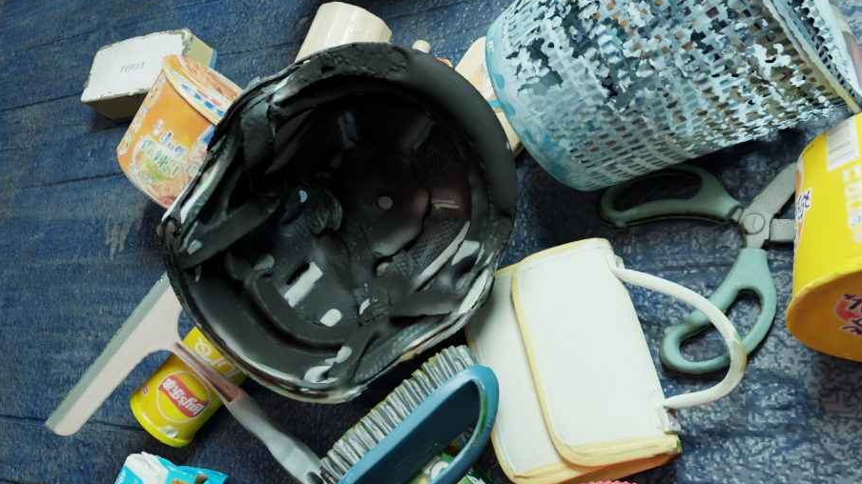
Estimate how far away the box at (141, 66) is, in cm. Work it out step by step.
Opposite edges: (83, 103), (194, 34)
Real span ≈ 15.7 cm
Span in the image = √((194 − 83)² + (103 − 34)²) = 131 px
Focal length ≈ 870 px
Depth = focal length × real span ÷ span in the image = 870 × 15.7 ÷ 131 = 104.3 cm
